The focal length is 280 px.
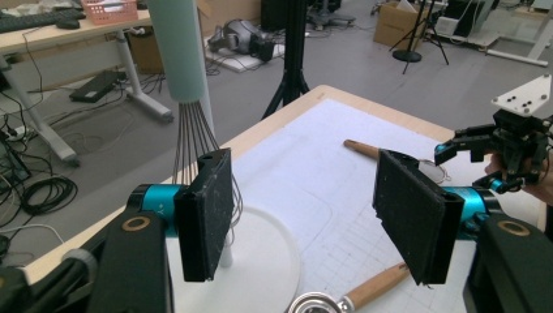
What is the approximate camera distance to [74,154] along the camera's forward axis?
1440 millimetres

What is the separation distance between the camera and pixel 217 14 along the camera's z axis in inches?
109.69

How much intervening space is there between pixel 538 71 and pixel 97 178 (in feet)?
11.516

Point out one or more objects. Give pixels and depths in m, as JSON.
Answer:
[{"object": "keyboard", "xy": [39, 20], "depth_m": 1.235}]

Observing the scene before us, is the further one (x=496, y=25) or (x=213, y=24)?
(x=496, y=25)

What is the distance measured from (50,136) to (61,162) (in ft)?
0.628

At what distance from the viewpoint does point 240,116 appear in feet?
6.055

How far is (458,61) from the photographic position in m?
2.628

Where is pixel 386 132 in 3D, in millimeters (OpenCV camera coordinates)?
(261, -57, 671)

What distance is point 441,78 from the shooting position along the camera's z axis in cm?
234.4

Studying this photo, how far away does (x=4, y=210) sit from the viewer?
4.060ft

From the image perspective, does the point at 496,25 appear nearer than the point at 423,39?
No

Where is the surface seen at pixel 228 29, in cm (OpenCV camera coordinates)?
(-42.2, -112.3, 249.7)

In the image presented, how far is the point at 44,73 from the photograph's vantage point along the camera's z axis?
1.521 m

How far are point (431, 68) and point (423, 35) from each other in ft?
1.498

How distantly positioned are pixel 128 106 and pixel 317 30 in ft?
7.424

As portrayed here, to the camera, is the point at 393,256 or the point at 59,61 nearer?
the point at 393,256

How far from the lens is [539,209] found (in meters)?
0.503
